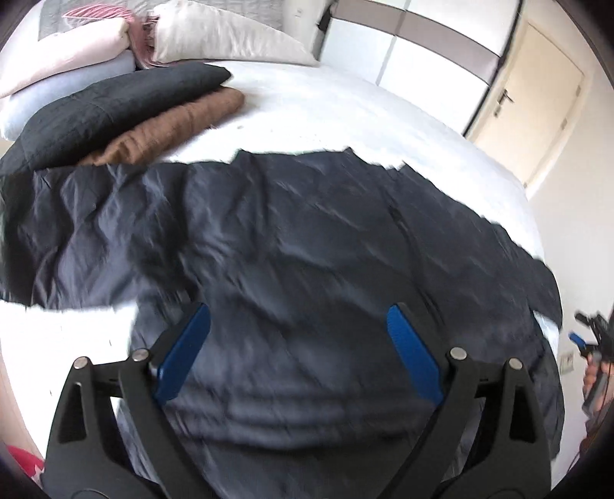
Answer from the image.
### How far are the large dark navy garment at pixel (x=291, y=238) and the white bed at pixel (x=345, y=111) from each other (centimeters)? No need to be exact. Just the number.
52

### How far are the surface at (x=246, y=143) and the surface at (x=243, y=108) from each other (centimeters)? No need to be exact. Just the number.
18

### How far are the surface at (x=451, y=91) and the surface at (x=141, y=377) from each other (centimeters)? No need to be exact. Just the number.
220

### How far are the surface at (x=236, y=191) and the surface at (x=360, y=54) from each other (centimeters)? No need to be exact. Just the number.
219

